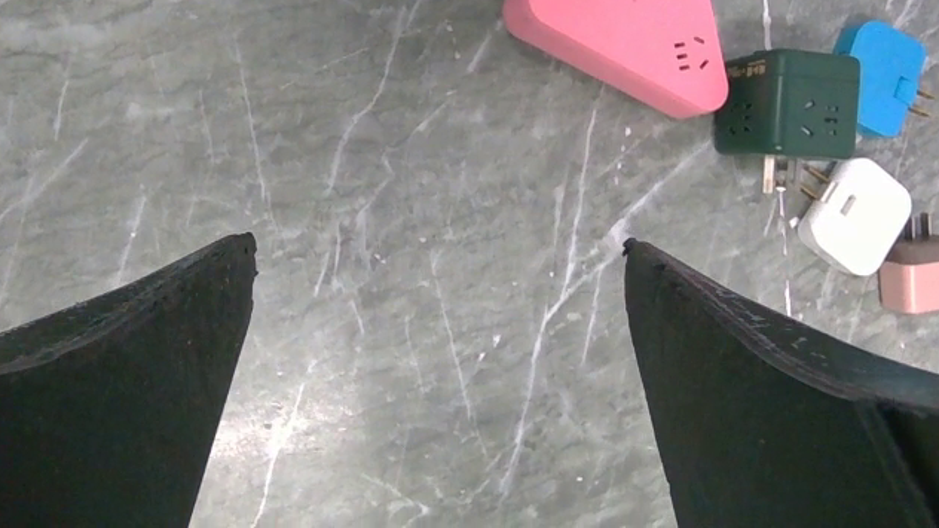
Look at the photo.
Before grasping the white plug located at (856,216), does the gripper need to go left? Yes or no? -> no
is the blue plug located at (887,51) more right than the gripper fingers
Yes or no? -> yes
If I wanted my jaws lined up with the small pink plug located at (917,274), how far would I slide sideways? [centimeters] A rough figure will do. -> 29 centimeters to the right
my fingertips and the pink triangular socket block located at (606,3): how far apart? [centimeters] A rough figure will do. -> approximately 23 centimeters
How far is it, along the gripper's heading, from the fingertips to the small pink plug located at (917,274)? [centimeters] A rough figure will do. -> approximately 12 centimeters
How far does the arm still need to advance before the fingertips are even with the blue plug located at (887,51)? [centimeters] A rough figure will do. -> approximately 23 centimeters
